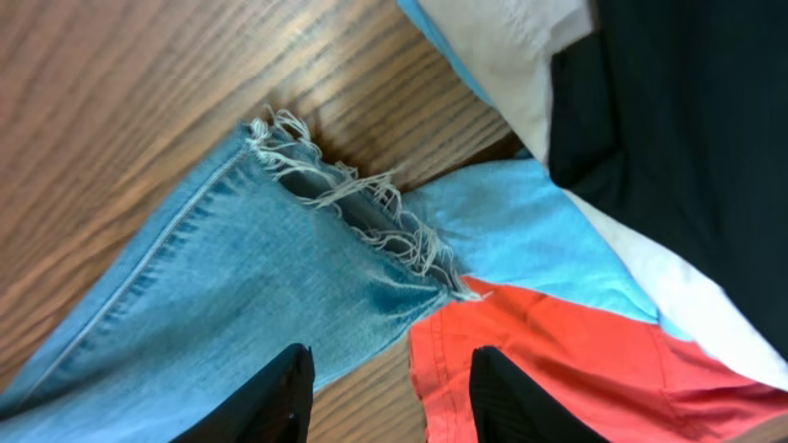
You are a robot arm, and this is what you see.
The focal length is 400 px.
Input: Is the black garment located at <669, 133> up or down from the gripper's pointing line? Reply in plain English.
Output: In the end effector's frame, pointing straight at the black garment located at <669, 133> requires the gripper to move up.
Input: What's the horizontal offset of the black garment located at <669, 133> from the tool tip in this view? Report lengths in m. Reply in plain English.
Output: The horizontal offset in the image from the tool tip to the black garment located at <669, 133> is 0.102 meters right.
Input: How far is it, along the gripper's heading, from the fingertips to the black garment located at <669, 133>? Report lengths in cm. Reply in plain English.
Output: The forward distance from the fingertips along the approach axis to the black garment located at <669, 133> is 7.5 centimeters.
